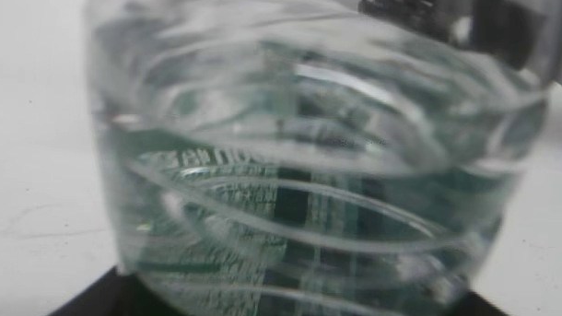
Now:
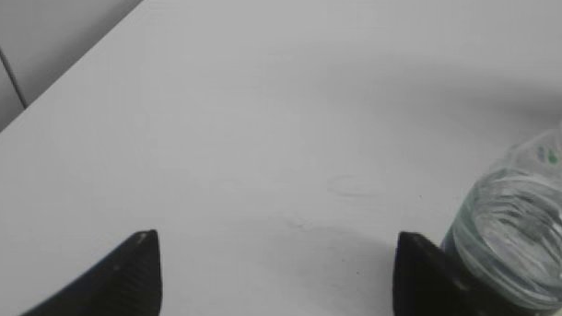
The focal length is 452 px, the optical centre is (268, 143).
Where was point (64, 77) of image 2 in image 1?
out of view
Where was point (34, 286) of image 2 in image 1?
out of view
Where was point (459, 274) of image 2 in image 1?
on the gripper
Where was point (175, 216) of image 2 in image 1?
out of view
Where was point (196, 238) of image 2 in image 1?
out of view
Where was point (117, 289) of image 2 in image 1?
on the gripper
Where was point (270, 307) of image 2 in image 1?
out of view
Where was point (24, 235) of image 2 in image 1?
out of view
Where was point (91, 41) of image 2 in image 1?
out of view
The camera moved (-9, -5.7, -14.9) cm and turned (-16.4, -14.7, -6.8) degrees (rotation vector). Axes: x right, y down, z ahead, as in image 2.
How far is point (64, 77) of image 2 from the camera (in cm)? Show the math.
Same point in image 1: out of view, so can't triangulate
Depth ≈ 41.4 cm
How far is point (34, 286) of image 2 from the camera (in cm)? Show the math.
Same point in image 1: out of view, so can't triangulate
Depth ≈ 27.6 cm
